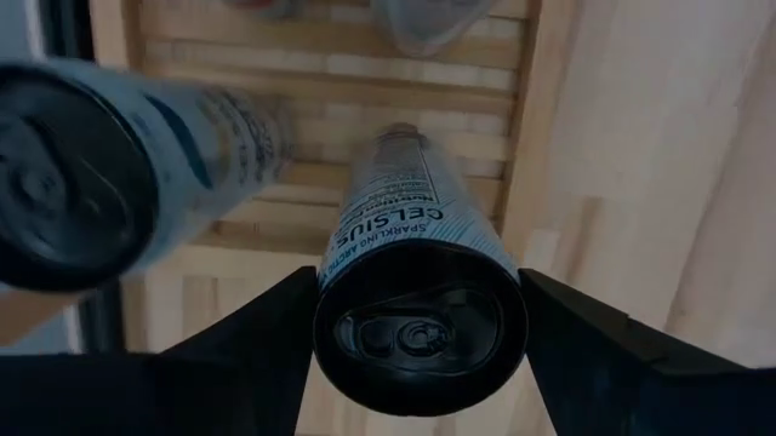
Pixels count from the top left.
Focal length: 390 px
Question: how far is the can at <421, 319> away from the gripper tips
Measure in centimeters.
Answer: 1.5 centimeters.

